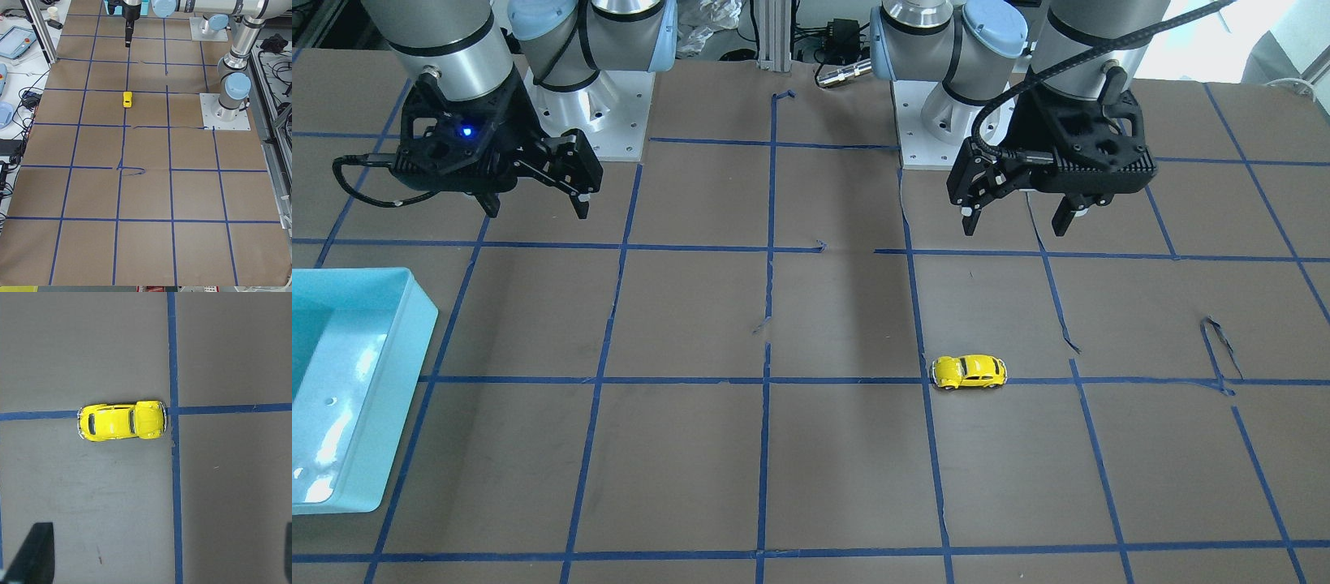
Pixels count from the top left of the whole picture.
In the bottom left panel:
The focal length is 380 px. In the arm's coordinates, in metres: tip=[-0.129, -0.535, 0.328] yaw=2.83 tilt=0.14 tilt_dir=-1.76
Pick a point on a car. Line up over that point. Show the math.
Car: at (120, 421)
Going straight down, the gripper lands at: (154, 447)
Gap right in the image ≈ -0.040 m
Gap up in the image ≈ 0.036 m
Image right, in the arm's axes = (cos(yaw), sin(yaw)) = (cos(2.83), sin(2.83)) = (-0.952, 0.307)
Image up, in the arm's axes = (-sin(yaw), cos(yaw)) = (-0.307, -0.952)
Move = gap right × image right + gap up × image up = -0.040 × (-0.952, 0.307) + 0.036 × (-0.307, -0.952) = (0.027, -0.047) m
Target = tip + move = (-0.129, -0.535) + (0.027, -0.047) = (-0.102, -0.582) m
Length of the move = √(0.027² + (-0.047)²) = 0.054 m
Already lined up (within 0.02 m)? 0.054 ≥ 0.02, so no
